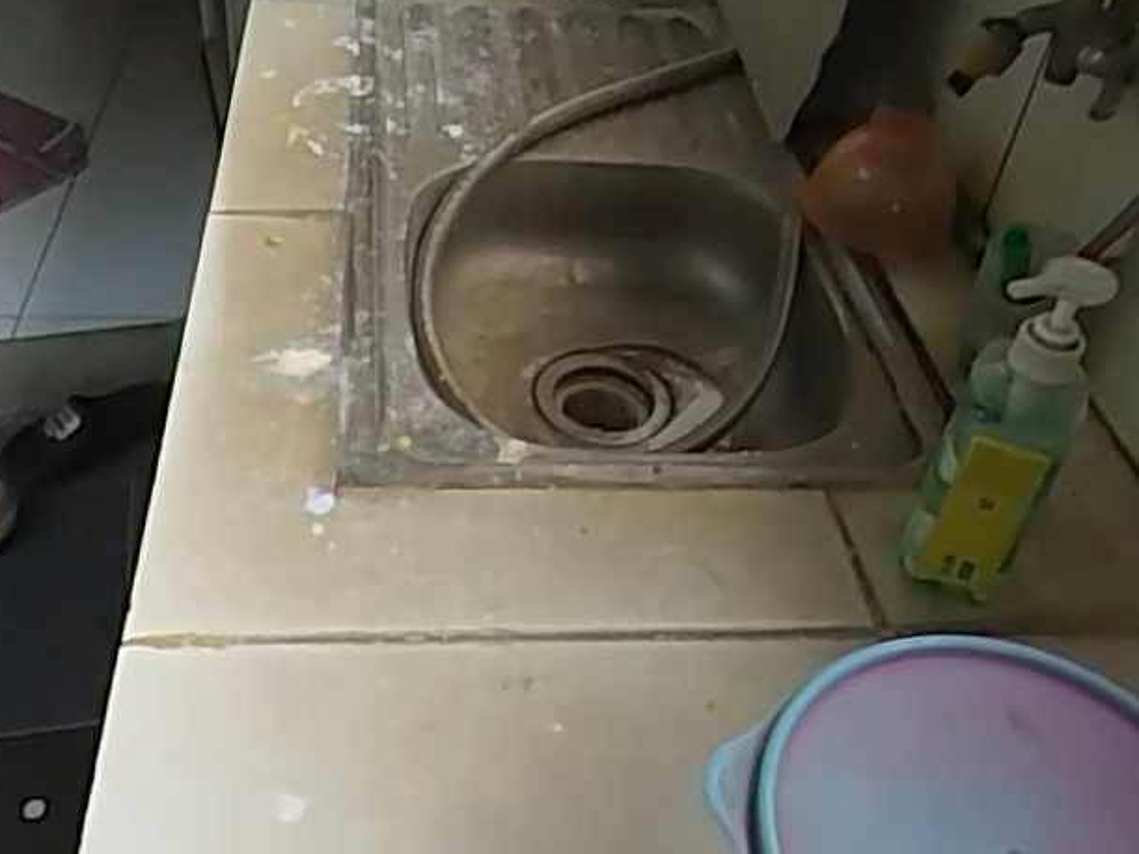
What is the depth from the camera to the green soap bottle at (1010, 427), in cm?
61.9
